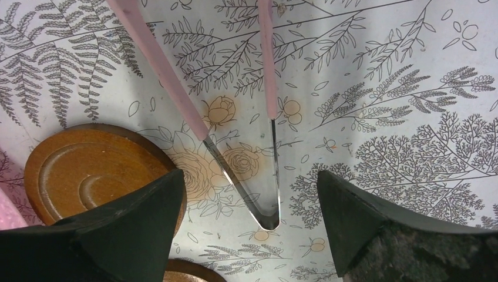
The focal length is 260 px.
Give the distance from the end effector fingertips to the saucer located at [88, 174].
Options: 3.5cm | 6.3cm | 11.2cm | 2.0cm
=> 11.2cm
